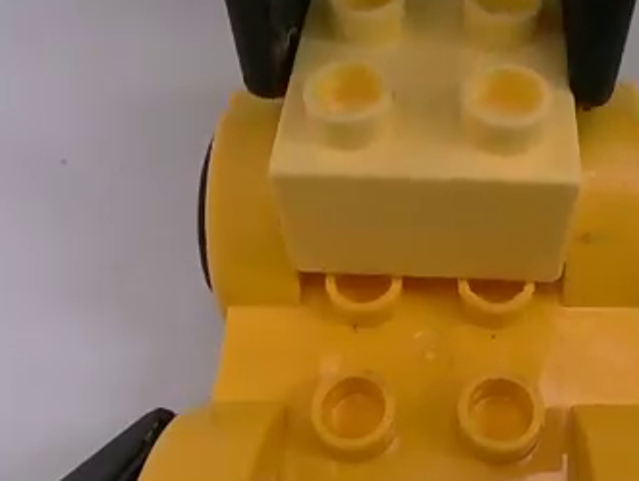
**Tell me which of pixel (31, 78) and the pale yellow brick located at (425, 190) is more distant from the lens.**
pixel (31, 78)

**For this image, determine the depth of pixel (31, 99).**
150 millimeters

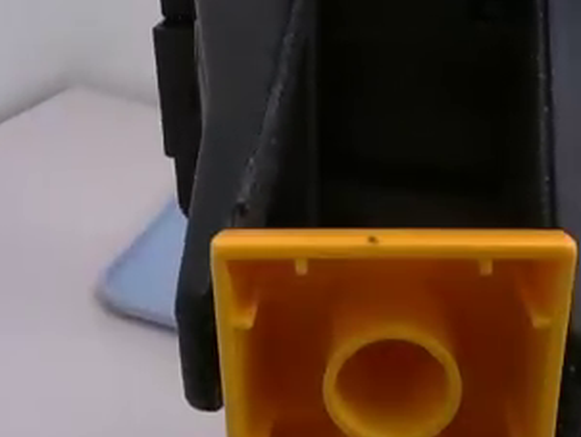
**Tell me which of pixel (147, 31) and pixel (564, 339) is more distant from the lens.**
pixel (147, 31)

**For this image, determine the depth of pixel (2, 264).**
592 millimeters

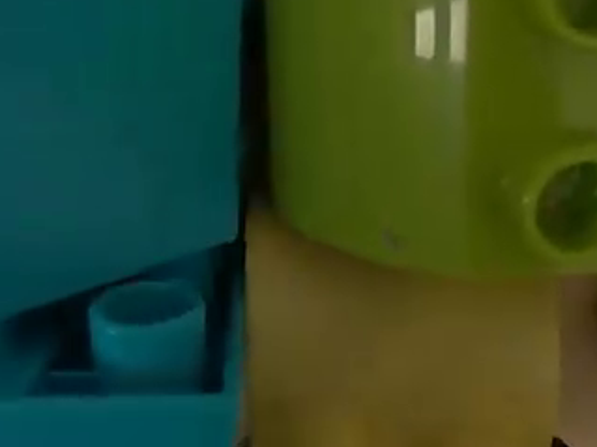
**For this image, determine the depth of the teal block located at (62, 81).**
54 millimeters

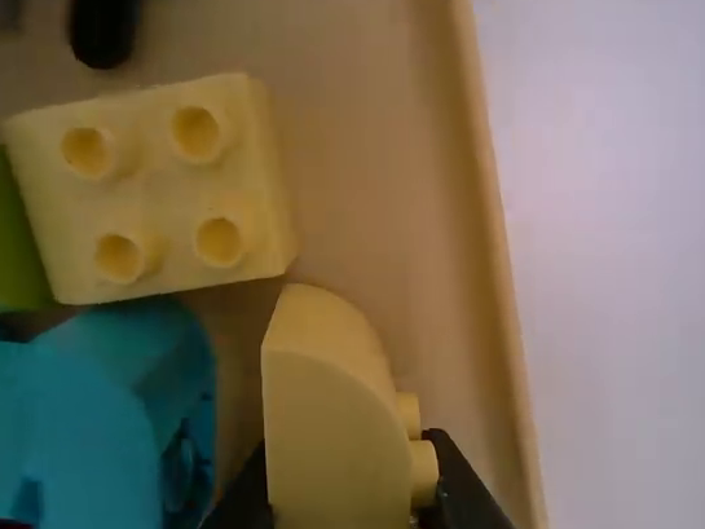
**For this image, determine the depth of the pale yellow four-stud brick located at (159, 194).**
79 millimeters

